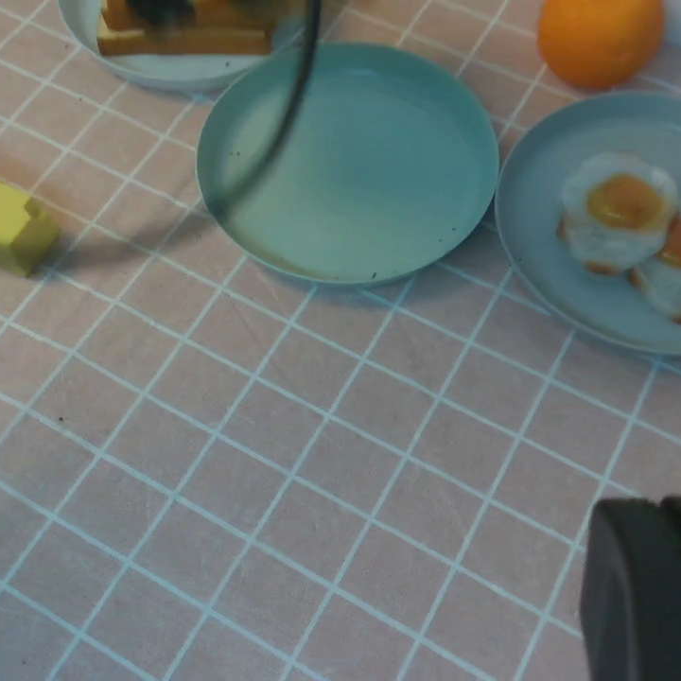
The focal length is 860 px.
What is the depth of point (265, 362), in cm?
48.6
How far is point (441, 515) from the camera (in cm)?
44.3
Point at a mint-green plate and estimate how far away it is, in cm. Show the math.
Location: (371, 200)
Edges: (197, 163), (497, 163)
Span in pixels = 497 - 197 = 300 px
Actual span ≈ 18.6 cm
Depth = focal length × actual span / span in pixels = 860 × 18.6 / 300 = 53.3 cm
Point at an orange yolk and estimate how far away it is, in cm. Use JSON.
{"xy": [622, 201], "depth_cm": 51.2}
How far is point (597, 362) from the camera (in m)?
0.482
